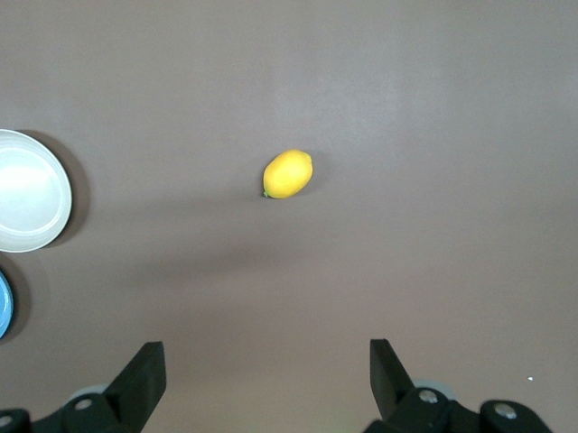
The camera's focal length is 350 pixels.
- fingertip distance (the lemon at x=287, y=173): 0.384 m
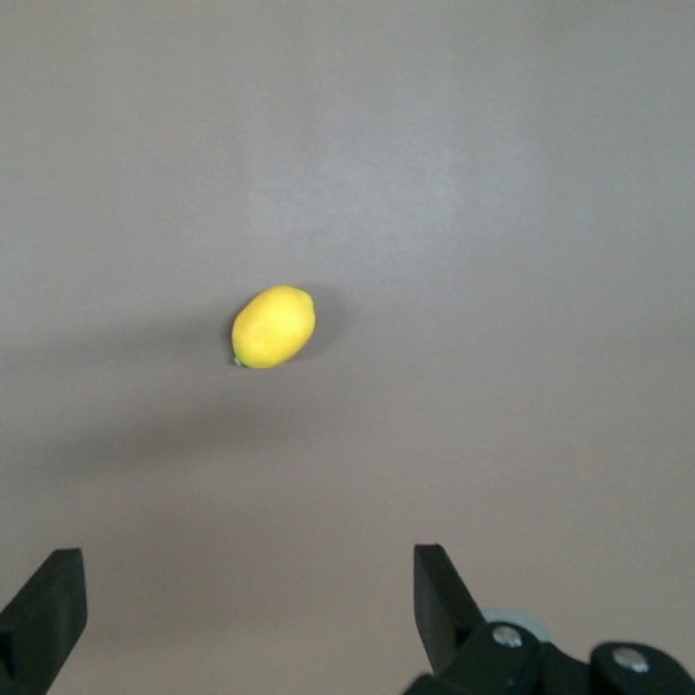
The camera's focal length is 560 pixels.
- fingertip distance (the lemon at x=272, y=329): 0.345 m
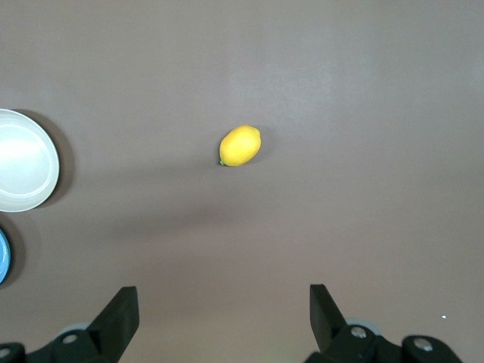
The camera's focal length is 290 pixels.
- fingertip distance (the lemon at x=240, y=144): 0.385 m
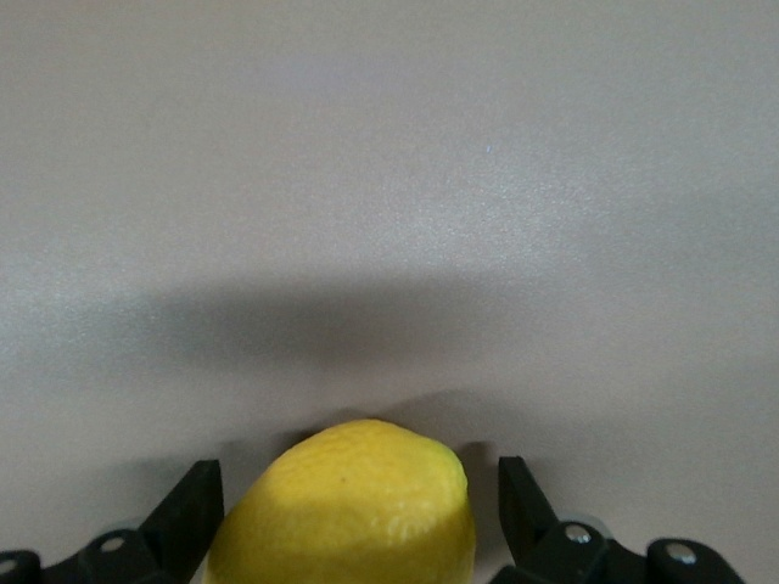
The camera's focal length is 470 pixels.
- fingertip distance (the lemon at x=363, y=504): 0.045 m
